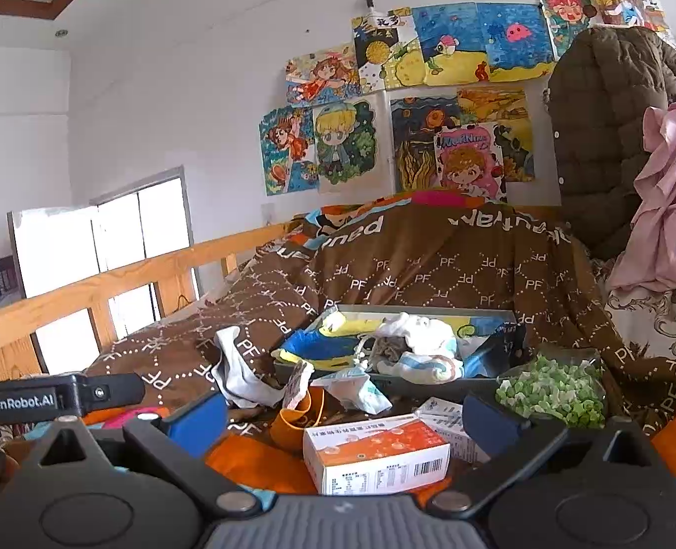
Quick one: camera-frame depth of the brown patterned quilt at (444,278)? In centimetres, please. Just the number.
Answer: 80.3
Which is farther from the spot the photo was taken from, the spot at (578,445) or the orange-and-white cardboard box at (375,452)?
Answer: orange-and-white cardboard box at (375,452)
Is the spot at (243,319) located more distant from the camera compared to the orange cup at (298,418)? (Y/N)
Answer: Y
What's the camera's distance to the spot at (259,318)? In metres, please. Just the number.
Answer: 0.655
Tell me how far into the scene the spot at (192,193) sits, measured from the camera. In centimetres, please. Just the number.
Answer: 174.4
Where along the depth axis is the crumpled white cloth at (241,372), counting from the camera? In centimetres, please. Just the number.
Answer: 50.6
